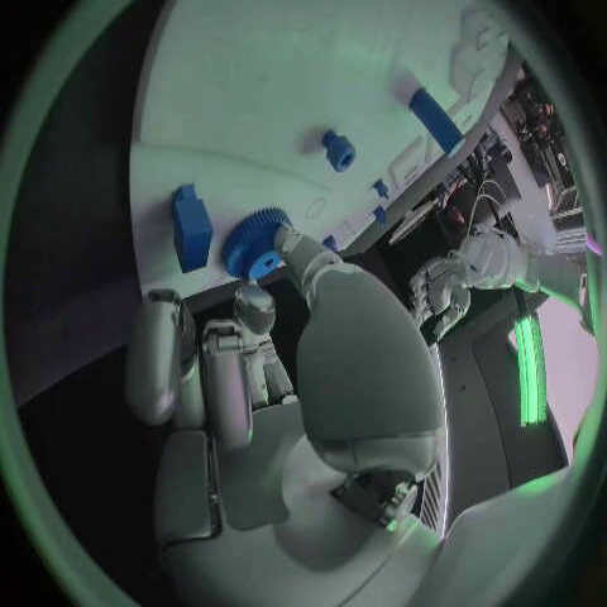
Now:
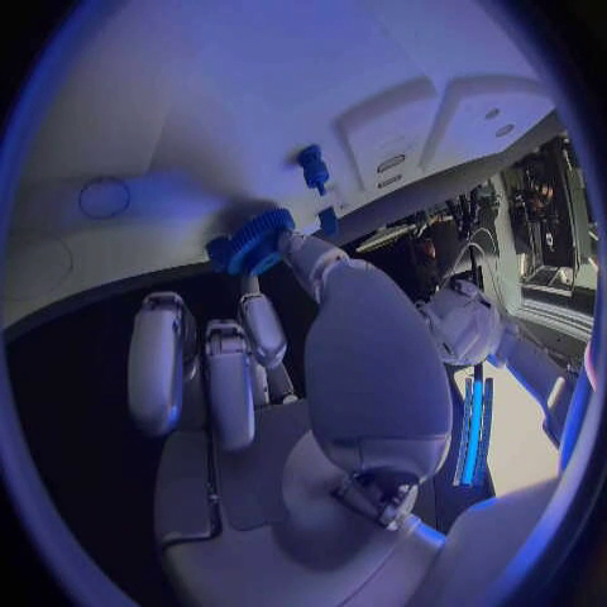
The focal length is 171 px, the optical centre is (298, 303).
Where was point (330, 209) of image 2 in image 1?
[380, 206]
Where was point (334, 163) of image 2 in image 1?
[385, 182]
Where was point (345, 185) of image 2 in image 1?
[389, 190]
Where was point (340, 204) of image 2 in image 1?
[385, 202]
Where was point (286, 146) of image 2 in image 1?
[371, 181]
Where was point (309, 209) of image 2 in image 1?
[370, 210]
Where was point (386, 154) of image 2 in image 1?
[407, 169]
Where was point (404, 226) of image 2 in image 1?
[428, 204]
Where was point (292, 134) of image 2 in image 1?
[374, 177]
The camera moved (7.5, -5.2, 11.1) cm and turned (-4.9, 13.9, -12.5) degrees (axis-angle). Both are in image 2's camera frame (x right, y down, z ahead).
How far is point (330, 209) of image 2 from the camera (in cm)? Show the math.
Same point in image 1: (380, 206)
Lens distortion: too large to triangulate
Depth ≈ 18.3 cm
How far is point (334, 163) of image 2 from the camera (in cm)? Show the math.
Same point in image 1: (385, 182)
Lens distortion: too large to triangulate
Depth ≈ 10.1 cm
